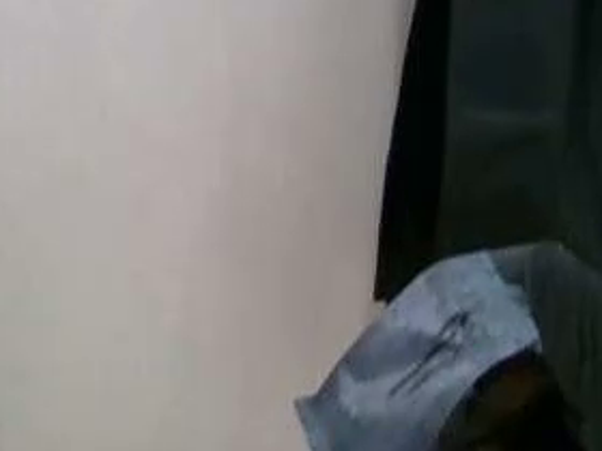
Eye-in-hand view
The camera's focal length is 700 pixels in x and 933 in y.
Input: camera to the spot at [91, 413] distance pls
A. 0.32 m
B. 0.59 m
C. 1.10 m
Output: B.
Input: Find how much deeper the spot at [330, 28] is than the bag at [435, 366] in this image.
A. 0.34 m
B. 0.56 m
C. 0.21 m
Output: C.
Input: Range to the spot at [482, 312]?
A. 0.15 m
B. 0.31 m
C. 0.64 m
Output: B.
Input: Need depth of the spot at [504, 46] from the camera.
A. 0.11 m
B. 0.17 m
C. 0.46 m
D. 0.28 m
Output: C.
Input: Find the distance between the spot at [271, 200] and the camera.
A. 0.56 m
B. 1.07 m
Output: A.
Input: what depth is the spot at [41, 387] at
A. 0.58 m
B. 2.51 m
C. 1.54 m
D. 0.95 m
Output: A.
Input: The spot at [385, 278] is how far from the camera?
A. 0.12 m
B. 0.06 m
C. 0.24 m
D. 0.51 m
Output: D.
